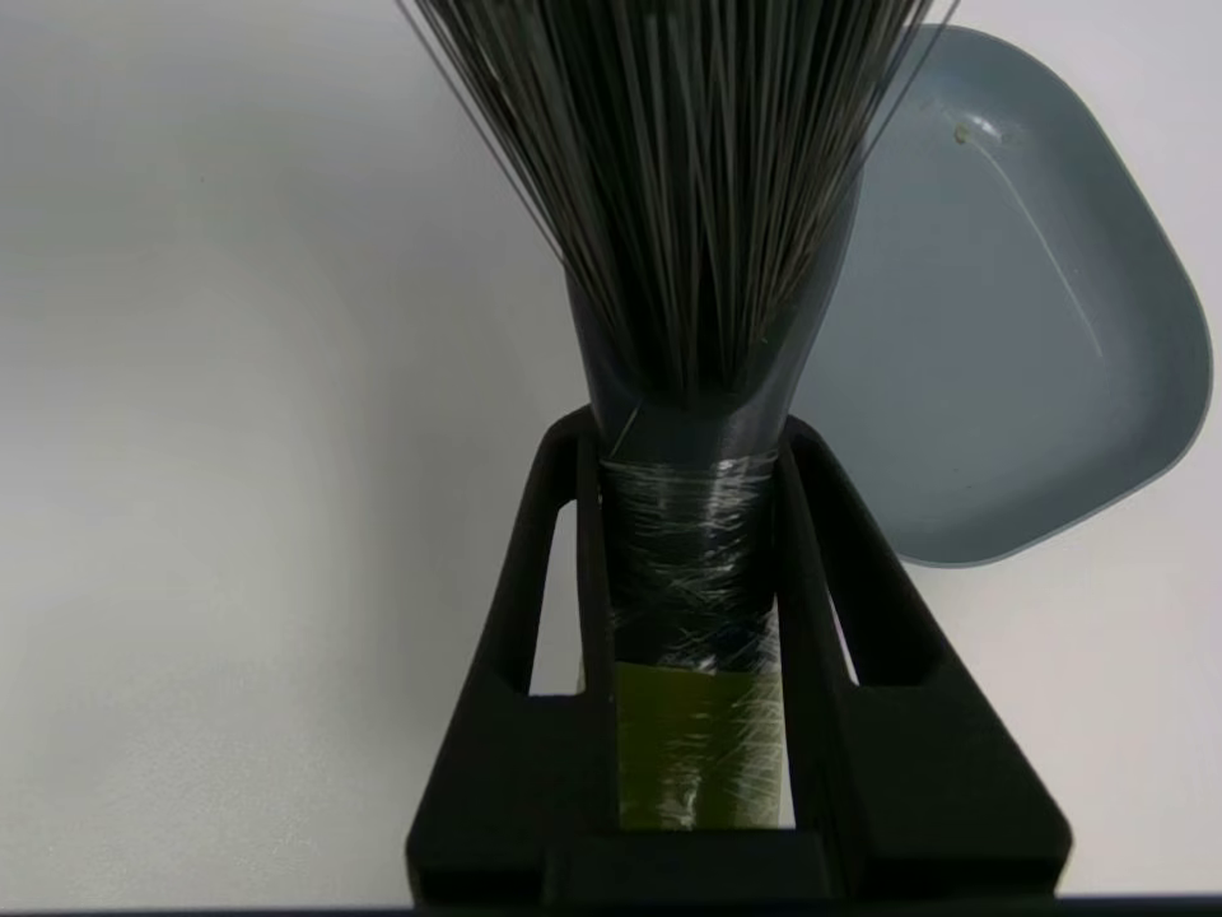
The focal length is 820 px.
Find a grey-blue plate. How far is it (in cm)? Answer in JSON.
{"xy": [1002, 396], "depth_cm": 22.3}
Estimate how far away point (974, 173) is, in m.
0.238
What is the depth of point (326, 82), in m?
0.203
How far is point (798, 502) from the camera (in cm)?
9.9
